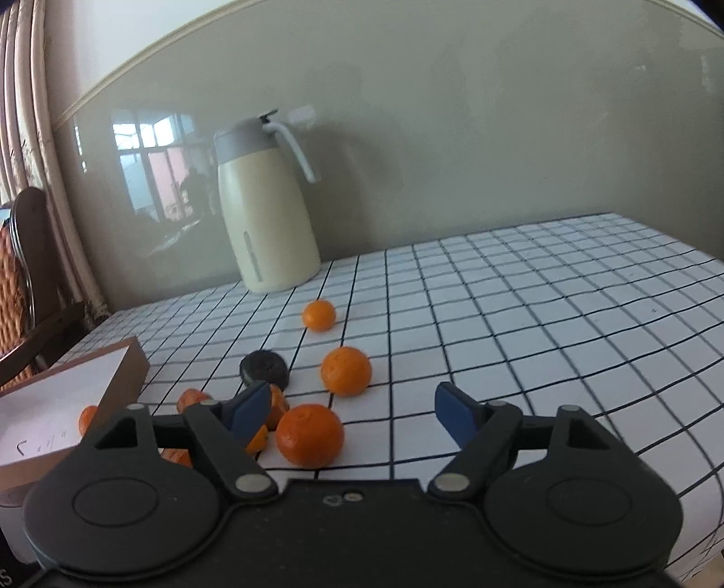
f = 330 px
* **point (218, 36) vs point (612, 287) farther:** point (218, 36)
* **point (294, 142) vs point (287, 342) farther:** point (294, 142)
* **point (385, 451) vs point (228, 86) farther:** point (228, 86)
* **sensor-to-point (275, 382) distance:** 275 mm
* **distance point (385, 451) to point (218, 36):** 731 mm
